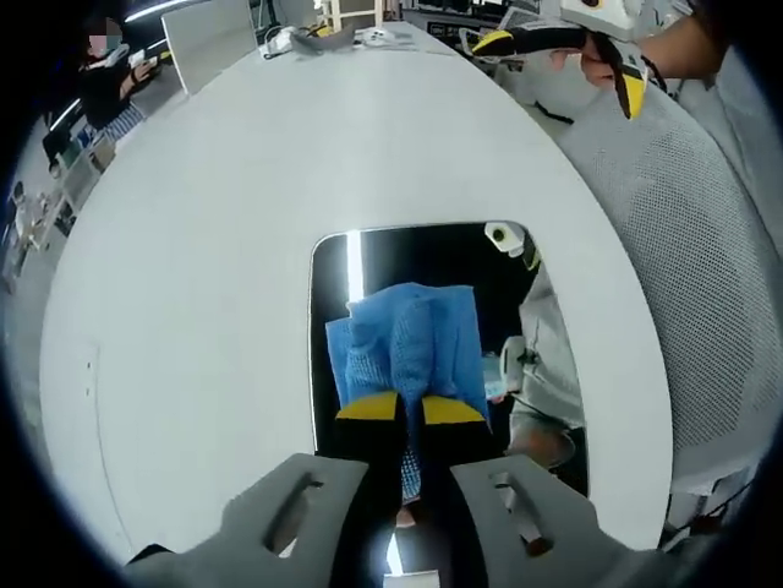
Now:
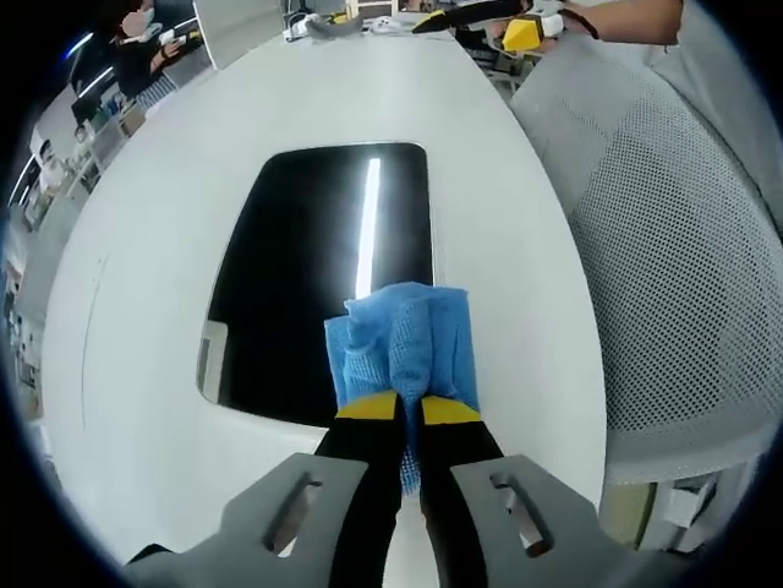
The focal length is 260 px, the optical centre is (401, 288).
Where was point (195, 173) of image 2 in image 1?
[190, 250]
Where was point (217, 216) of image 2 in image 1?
[259, 340]
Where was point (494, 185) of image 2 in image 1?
[595, 273]
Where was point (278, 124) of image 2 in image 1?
[301, 175]
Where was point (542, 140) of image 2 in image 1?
[608, 199]
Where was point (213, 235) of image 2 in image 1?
[268, 376]
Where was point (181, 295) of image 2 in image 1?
[250, 463]
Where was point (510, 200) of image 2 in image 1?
[610, 290]
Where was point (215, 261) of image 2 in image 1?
[294, 421]
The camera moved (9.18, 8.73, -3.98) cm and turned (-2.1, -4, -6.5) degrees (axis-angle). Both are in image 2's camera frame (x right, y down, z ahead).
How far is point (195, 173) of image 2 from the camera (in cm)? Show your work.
Match in image 1: (190, 250)
Lens distortion: too large to triangulate
Depth ≈ 23.5 cm
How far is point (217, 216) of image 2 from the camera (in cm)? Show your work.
Match in image 1: (259, 340)
Lens distortion: too large to triangulate
Depth ≈ 19.5 cm
